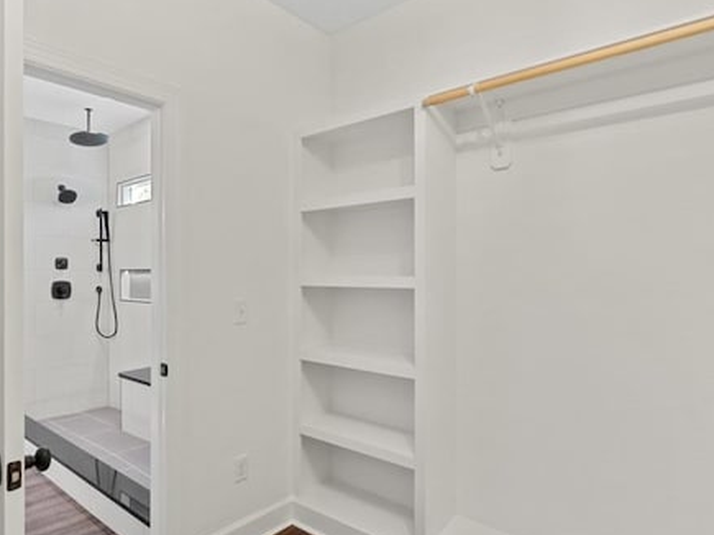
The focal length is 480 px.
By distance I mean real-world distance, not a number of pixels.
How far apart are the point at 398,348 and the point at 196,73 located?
5.18ft

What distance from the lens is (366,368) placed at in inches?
86.9

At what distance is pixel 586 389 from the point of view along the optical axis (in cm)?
190

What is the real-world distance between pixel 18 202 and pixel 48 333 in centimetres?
375

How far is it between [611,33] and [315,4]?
1368 mm

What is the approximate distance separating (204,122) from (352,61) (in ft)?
3.29

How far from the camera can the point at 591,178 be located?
1.92 metres

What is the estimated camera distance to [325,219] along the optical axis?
2.66 m

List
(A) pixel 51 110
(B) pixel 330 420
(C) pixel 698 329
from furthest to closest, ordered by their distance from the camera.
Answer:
(A) pixel 51 110
(B) pixel 330 420
(C) pixel 698 329

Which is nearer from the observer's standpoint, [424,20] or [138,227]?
[424,20]

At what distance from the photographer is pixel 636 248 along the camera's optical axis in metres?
1.83

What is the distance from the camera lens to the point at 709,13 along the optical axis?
1601mm

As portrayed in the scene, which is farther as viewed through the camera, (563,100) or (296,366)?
(296,366)

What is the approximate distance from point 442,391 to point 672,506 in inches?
34.7

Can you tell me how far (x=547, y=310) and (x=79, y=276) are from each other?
400 cm

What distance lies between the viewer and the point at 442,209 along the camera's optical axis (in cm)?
216

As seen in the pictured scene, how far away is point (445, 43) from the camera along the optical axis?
233 centimetres

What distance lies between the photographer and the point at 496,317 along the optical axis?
6.97ft

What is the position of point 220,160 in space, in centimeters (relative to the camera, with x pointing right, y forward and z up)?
(-62, 215, 48)

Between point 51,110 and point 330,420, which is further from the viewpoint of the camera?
point 51,110

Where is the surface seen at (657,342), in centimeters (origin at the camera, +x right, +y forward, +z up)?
(107, 178, -27)

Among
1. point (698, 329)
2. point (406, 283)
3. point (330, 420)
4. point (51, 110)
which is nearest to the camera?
point (698, 329)

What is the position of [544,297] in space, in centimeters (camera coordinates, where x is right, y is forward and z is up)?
(76, 201, -13)
